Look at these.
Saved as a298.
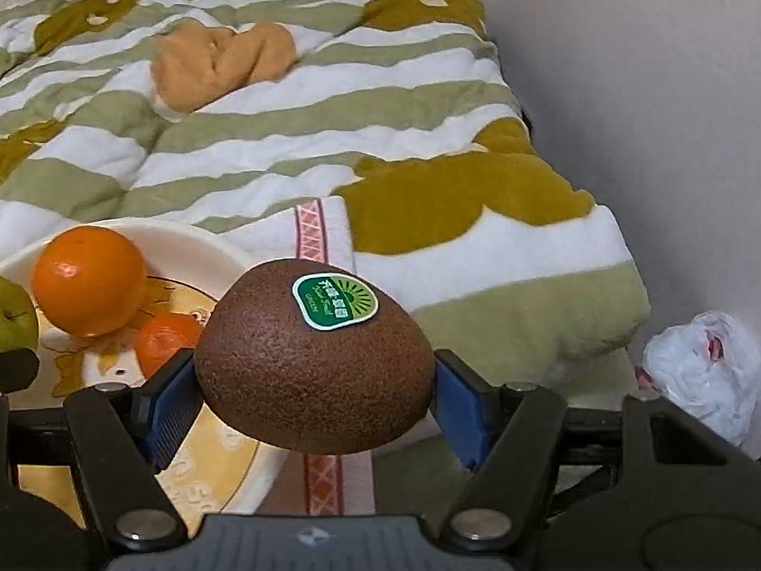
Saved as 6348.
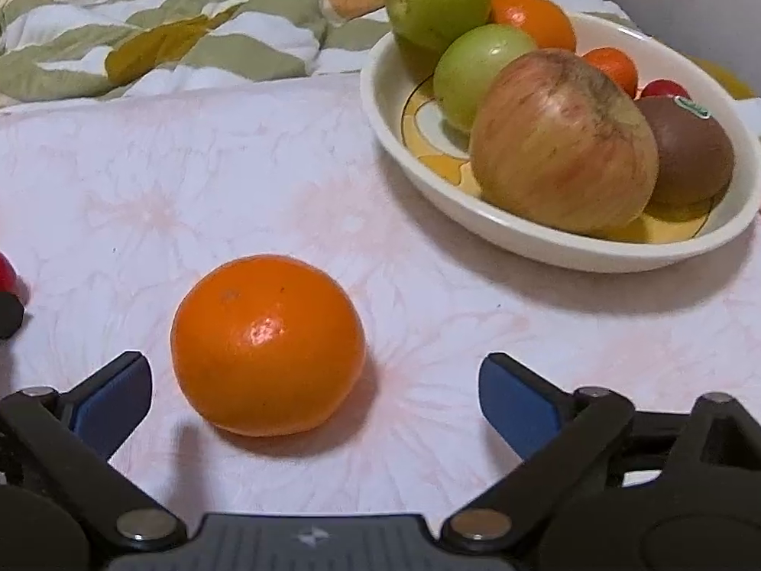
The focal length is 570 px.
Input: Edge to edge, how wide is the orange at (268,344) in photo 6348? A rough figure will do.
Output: It's about 2 in across.
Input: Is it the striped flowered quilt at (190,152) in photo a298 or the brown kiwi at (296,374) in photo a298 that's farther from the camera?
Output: The striped flowered quilt is the more distant one.
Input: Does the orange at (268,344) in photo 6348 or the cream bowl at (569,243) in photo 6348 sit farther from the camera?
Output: Probably the cream bowl.
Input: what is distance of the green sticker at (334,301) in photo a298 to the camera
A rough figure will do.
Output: The depth is 5 in.
